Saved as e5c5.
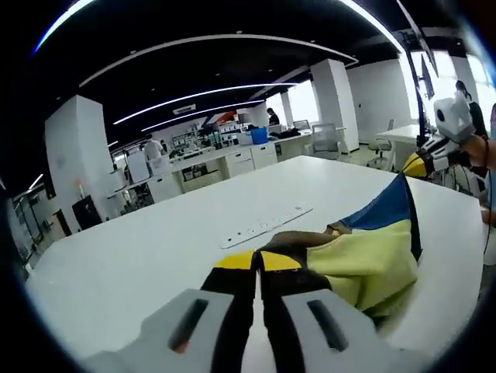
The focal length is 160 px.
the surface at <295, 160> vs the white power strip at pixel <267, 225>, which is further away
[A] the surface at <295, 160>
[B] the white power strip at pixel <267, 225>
A
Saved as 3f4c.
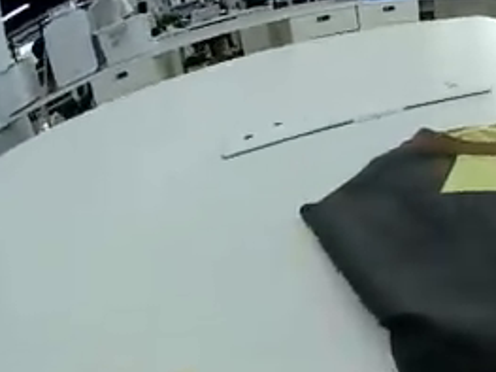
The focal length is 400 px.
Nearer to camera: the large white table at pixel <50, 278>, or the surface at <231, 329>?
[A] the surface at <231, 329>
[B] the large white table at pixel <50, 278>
A
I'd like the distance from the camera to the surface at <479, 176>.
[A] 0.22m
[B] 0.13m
A
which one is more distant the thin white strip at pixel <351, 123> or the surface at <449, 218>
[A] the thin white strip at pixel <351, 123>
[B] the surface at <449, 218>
A
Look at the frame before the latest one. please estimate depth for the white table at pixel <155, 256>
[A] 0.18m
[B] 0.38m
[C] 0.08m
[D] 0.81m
B
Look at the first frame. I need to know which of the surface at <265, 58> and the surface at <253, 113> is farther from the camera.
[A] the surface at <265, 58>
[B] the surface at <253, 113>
B
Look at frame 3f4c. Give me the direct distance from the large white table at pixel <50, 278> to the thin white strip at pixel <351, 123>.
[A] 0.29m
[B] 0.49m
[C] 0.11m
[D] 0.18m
A
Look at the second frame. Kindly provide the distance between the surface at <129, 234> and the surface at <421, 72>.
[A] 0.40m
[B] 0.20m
A
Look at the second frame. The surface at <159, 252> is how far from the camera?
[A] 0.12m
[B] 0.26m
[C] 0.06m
B
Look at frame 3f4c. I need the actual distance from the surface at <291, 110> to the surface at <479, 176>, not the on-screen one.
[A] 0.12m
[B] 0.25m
B
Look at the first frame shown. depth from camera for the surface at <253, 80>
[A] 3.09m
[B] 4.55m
B
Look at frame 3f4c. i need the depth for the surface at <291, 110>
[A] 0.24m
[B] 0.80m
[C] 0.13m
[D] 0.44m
D
